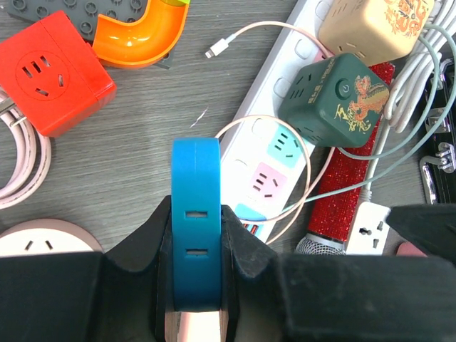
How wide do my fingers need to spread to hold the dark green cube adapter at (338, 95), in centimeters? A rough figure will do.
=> It measures about 8 cm.
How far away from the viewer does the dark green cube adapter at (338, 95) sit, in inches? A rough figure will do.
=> Depth: 9 in.
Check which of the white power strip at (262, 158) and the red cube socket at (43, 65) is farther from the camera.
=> The white power strip is farther.
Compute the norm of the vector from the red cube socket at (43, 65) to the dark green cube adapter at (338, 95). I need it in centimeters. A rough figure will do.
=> That's roughly 20 cm.
